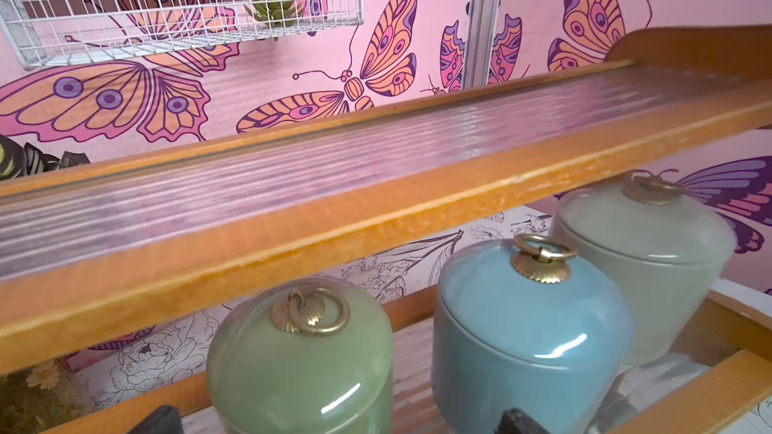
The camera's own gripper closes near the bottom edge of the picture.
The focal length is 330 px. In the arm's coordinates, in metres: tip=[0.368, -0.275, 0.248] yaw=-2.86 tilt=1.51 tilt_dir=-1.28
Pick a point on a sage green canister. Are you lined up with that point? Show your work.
Sage green canister: at (300, 357)
Where the gripper would land if lowered vertically: (341, 425)
Error right in the picture ≈ -0.014 m
Error up in the picture ≈ 0.023 m
Picture right, in the arm's axes = (cos(yaw), sin(yaw)) = (cos(-2.86), sin(-2.86)) = (-0.961, -0.278)
Picture up, in the arm's axes = (-sin(yaw), cos(yaw)) = (0.278, -0.961)
Move = error right * picture right + error up * picture up = -0.014 * (-0.961, -0.278) + 0.023 * (0.278, -0.961) = (0.020, -0.018) m
New position = tip + move = (0.368, -0.275) + (0.020, -0.018) = (0.388, -0.293) m
Length of the move = sqrt(0.020^2 + (-0.018)^2) = 0.027 m
Lined up (within 0.02 m)? 0.027 >= 0.02, so no
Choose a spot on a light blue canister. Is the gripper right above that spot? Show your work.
Light blue canister: at (532, 316)
Where the gripper would land if lowered vertically: (341, 425)
Error right in the picture ≈ 0.074 m
Error up in the picture ≈ 0.038 m
Picture right, in the arm's axes = (cos(yaw), sin(yaw)) = (cos(-2.86), sin(-2.86)) = (-0.961, -0.278)
Picture up, in the arm's axes = (-sin(yaw), cos(yaw)) = (0.278, -0.961)
Move = error right * picture right + error up * picture up = 0.074 * (-0.961, -0.278) + 0.038 * (0.278, -0.961) = (-0.061, -0.057) m
New position = tip + move = (0.368, -0.275) + (-0.061, -0.057) = (0.307, -0.332) m
Length of the move = sqrt((-0.061)^2 + (-0.057)^2) = 0.083 m
Lined up (within 0.02 m)? 0.083 >= 0.02, so no
